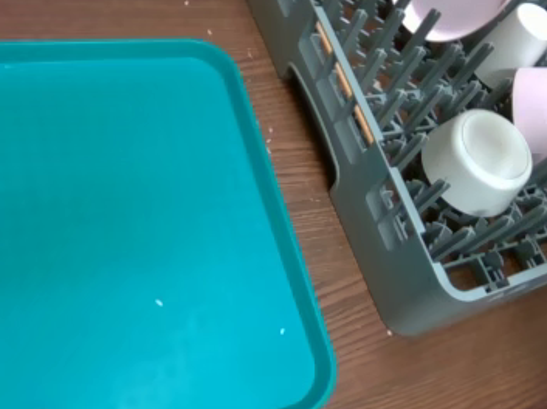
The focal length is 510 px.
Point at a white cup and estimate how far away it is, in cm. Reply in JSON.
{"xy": [476, 151], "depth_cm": 50.3}
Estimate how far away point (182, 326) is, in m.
0.440
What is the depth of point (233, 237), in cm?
48.8
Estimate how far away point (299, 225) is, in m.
0.519
